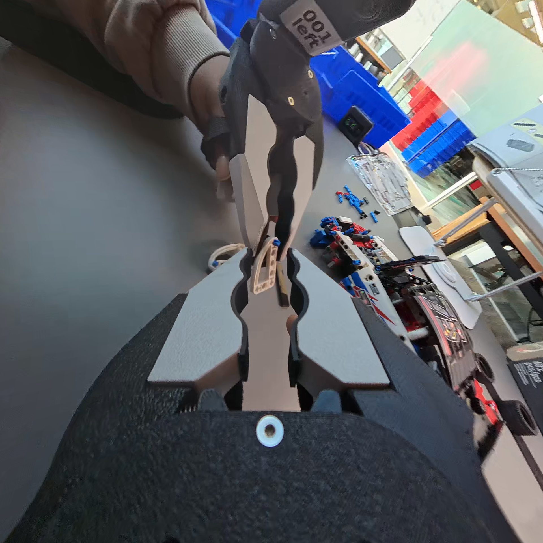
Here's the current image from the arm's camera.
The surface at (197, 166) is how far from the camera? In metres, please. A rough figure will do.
About 0.25 m
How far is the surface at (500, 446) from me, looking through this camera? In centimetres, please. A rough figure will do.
About 29 cm
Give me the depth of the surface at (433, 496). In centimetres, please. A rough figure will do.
About 4 cm
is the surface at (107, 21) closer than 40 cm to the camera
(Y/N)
Y
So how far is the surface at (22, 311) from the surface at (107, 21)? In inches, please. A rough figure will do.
About 9 in
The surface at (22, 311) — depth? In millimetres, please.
About 121 mm
